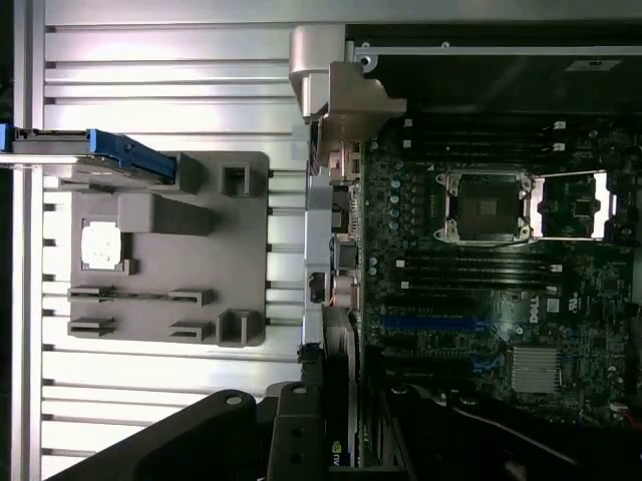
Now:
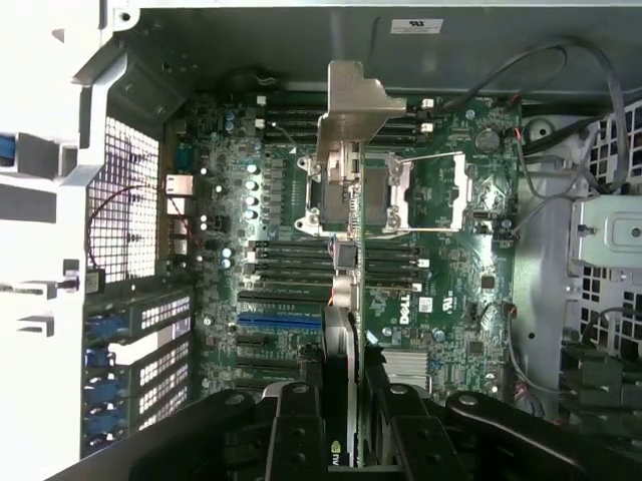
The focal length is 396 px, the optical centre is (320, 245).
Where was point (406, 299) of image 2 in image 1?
[535, 300]
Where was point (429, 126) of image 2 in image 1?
[562, 146]
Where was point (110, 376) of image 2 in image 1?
hidden
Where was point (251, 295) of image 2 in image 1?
[393, 299]
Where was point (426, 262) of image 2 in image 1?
[560, 267]
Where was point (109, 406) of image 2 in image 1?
hidden
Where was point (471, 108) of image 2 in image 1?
[595, 129]
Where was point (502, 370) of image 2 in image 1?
[623, 362]
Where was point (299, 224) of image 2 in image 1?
[438, 235]
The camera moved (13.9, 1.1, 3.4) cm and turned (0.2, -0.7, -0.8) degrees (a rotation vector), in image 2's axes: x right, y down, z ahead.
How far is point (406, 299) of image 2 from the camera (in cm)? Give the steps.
In image 1: (535, 300)
Lens distortion: small
Corrected for the turn = (535, 300) rotated by (-0.2, 0.7, 0.8) degrees = (541, 305)
Shift in x = 541 - 406 = 135 px
Pixels from centre = 541 - 320 = 221 px
Depth = (focal length · move right - pixels from centre · move ahead) / shift = (396 · 13.9 - 221 · 3.4) / 135 = (5504.4 - 751.4) / 135 = 4753 / 135 = 35.2 cm
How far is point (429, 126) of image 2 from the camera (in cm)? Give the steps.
In image 1: (562, 146)
Lens distortion: small
Corrected for the turn = (562, 146) rotated by (-0.2, 0.7, 0.8) degrees = (570, 150)
Shift in x = 570 - 429 = 141 px
Pixels from centre = 570 - 320 = 250 px
Depth = (focal length · move right - pixels from centre · move ahead) / shift = (396 · 13.9 - 250 · 3.4) / 141 = (5504.4 - 850) / 141 = 4654.4 / 141 = 33.0 cm
